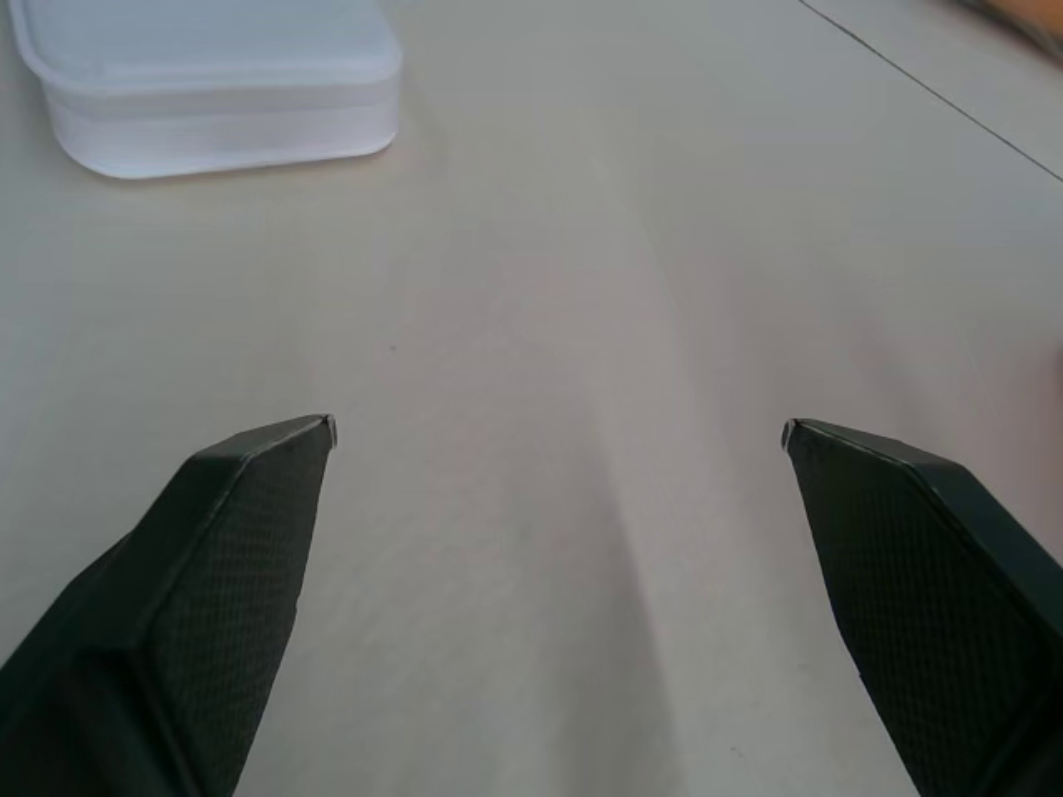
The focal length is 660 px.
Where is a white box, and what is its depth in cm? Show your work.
Pixel: (210, 85)
Opposite edges: (44, 89), (397, 89)
Size in the image = 397 - 44 = 353 px
Actual size ≈ 7.6 cm
Depth = focal length * actual size / size in the image = 660 * 7.6 / 353 = 14.2 cm
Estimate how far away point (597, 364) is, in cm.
16.8
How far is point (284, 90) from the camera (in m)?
0.151
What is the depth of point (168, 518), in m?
0.063
